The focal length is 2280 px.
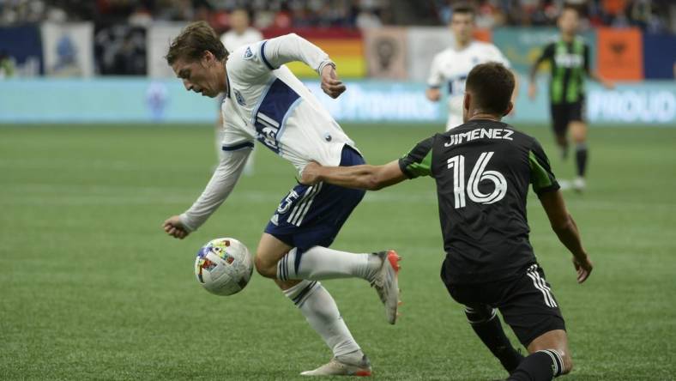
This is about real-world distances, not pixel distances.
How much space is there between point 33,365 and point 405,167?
10.0 ft

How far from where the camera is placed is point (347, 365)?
1258 centimetres

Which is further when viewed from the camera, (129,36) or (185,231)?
(129,36)

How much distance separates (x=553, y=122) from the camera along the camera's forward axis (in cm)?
3447

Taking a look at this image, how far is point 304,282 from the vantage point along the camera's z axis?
42.1ft

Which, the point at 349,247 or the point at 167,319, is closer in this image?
the point at 167,319

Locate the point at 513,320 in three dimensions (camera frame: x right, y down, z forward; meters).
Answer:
(0.79, 0.58, 10.20)

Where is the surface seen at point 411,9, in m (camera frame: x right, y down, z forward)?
(2.52, -6.23, 78.25)

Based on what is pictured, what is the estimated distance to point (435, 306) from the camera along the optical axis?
55.2ft

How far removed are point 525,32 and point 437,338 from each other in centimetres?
5604

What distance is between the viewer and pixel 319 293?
12.9 meters

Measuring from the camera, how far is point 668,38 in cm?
7075

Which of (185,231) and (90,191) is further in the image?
(90,191)

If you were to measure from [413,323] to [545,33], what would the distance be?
181ft

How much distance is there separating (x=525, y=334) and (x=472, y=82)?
4.02 feet

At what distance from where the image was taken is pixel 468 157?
1029 cm

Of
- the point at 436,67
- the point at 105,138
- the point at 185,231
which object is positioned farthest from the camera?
the point at 105,138

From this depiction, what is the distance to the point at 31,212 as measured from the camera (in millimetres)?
27609

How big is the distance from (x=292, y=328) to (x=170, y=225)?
2.17 meters

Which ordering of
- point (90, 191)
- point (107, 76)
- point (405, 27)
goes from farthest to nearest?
point (405, 27) → point (107, 76) → point (90, 191)

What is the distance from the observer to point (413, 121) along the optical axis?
6487cm

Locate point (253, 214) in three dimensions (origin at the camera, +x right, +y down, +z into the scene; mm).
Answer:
(-1027, 287, 27687)

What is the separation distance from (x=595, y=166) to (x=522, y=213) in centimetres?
3134
